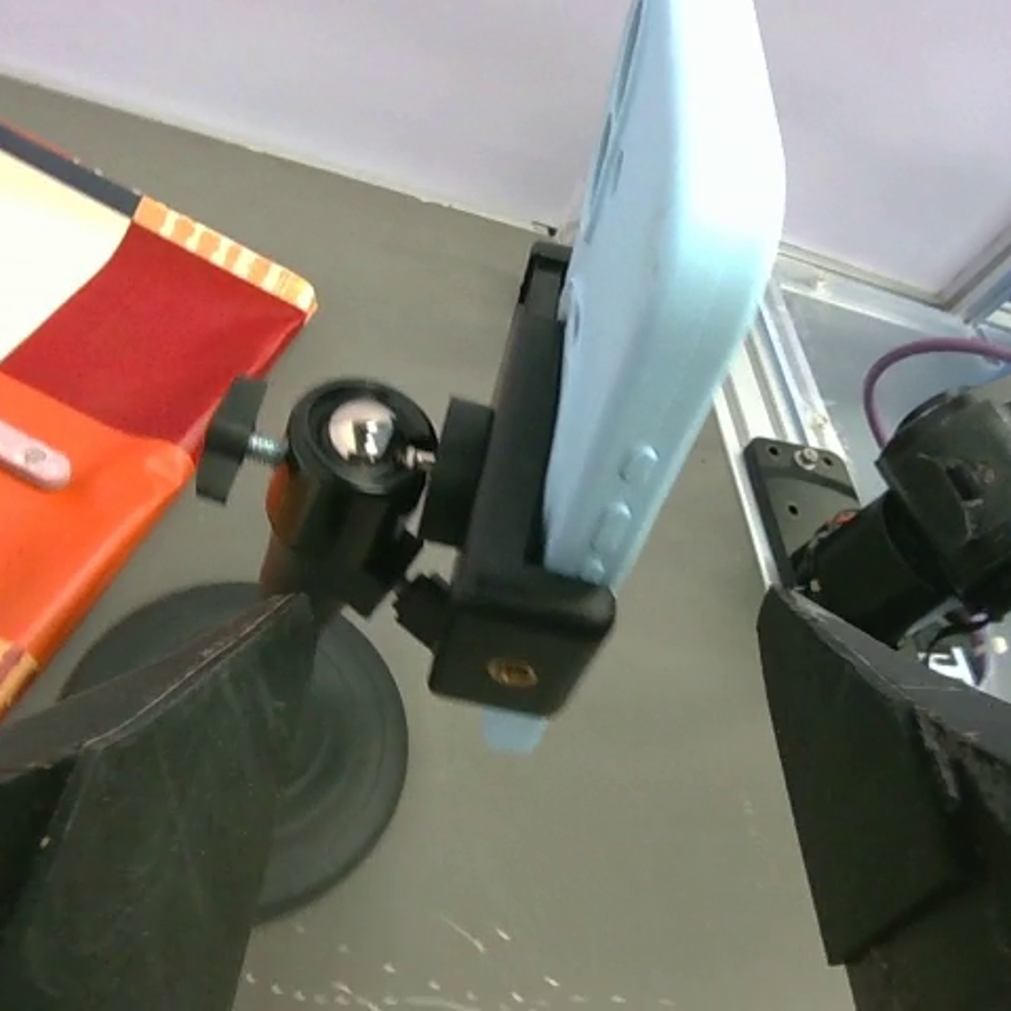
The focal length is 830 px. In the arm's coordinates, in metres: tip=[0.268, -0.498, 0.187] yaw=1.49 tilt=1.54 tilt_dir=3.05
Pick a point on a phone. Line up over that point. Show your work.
Phone: at (681, 211)
Going straight down, the gripper lands at: (363, 843)
Error right in the picture ~ -0.016 m, after correcting for the viewing angle (in raw pixels, the point is right of the landing spot)
Error up in the picture ~ -0.006 m, after correcting for the viewing angle (in raw pixels, the point is above the landing spot)
Picture right, in the arm's axes = (cos(yaw), sin(yaw)) = (cos(1.49), sin(1.49)) = (0.081, 0.997)
Picture up, in the arm's axes = (-sin(yaw), cos(yaw)) = (-0.997, 0.081)
Move = error right * picture right + error up * picture up = -0.016 * (0.081, 0.997) + (-0.006) * (-0.997, 0.081) = (0.005, -0.016) m
Goal = tip + move = (0.268, -0.498) + (0.005, -0.016) = (0.273, -0.514) m
Length of the move = sqrt(0.005**2 + (-0.016)**2) = 0.017 m
Lined up already (within 0.02 m)? 0.017 < 0.02, so yes
